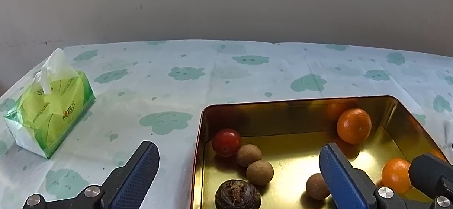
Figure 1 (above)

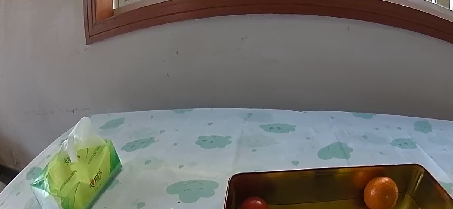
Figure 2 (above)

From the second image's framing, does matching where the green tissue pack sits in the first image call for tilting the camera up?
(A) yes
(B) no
B
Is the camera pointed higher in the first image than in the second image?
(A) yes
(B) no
B
